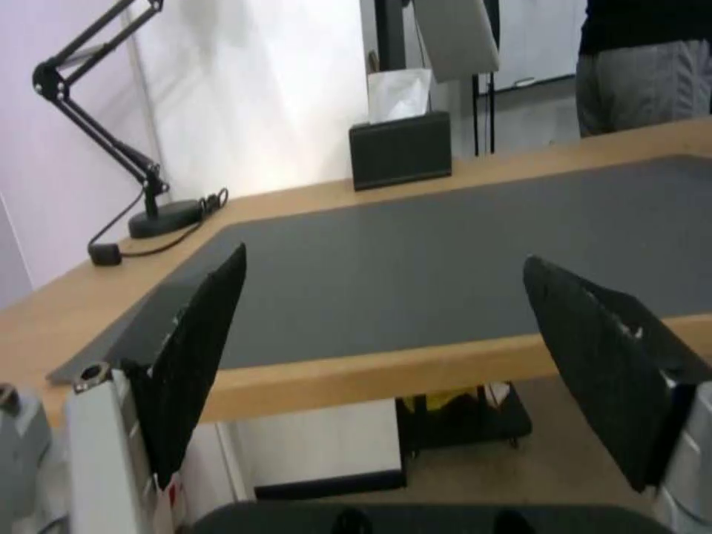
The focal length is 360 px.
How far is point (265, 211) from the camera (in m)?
0.705
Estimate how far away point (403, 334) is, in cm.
29.4
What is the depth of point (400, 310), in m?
0.323
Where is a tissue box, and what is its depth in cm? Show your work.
Pixel: (401, 150)
Edge pixels: (351, 159), (450, 142)
Apparent span = √((450 - 351)² + (159 - 142)²) = 100 px
Actual span ≈ 19.1 cm
Distance from the camera = focal length · actual span / apparent span = 360 · 19.1 / 100 = 68.8 cm
